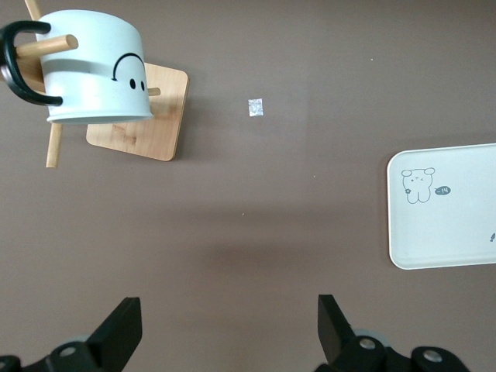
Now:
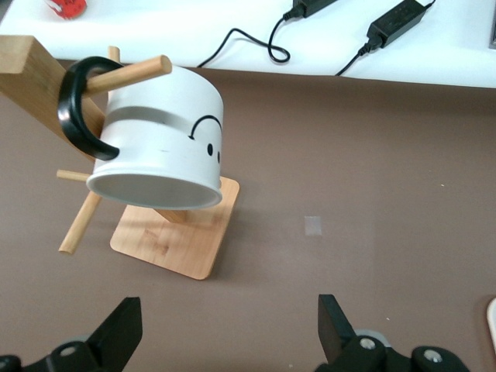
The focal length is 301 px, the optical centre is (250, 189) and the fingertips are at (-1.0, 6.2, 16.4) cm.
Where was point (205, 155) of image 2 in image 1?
[129, 90]
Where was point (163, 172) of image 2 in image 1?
[101, 113]
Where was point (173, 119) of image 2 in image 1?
[95, 67]
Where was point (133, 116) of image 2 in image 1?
[63, 68]
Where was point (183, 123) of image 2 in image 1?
[104, 69]
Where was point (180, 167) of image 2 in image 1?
[112, 106]
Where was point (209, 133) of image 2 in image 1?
[129, 70]
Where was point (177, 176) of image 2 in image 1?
[112, 114]
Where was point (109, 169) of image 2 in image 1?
[60, 114]
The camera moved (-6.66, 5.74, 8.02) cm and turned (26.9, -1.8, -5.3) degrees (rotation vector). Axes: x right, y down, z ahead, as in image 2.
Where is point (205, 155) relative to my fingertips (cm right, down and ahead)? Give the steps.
Match in image 1: (129, 90)
Lens distortion: small
Corrected for the turn = (129, 90) rotated by (-26.9, 1.8, 5.3) degrees = (148, 225)
Shift in y = 225 - 155 = 70 px
Pixels from centre = 225 - 189 = 36 px
Depth = (focal length × move down - pixels from centre × move ahead) / shift = (301 × 5.74 - 36 × 8.02) / 70 = (1727.74 - 288.72) / 70 = 1439.02 / 70 = 20.6 cm
Right of the camera = (x - centre x) × depth / focal length = (205 - 250) × 20.6 / 301 = -3.1 cm
Down from the camera = (y - centre y) × depth / focal length = (155 - 189) × 20.6 / 301 = -2.3 cm
Offset = (right, down, depth) - fingertips = (-3.1, -2.3, 20.6) - (-1.0, 6.2, 16.4) = (-2.1, -8.5, 4.2) cm
Would closing now pinch that exact spot? no
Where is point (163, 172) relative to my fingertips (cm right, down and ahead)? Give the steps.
Match in image 1: (101, 113)
Lens distortion: small
Corrected for the turn = (101, 113) rotated by (-26.9, 1.8, 5.3) degrees = (116, 244)
Shift in y = 244 - 172 = 72 px
Pixels from centre = 244 - 189 = 55 px
Depth = (focal length × move down - pixels from centre × move ahead) / shift = (301 × 5.74 - 55 × 8.02) / 72 = (1727.74 - 441.1) / 72 = 1286.64 / 72 = 17.9 cm
Right of the camera = (x - centre x) × depth / focal length = (163 - 250) × 17.9 / 301 = -5.2 cm
Down from the camera = (y - centre y) × depth / focal length = (172 - 189) × 17.9 / 301 = -1.0 cm
Offset = (right, down, depth) - fingertips = (-5.2, -1.0, 17.9) - (-1.0, 6.2, 16.4) = (-4.2, -7.2, 1.5) cm
Would closing now pinch that exact spot? no
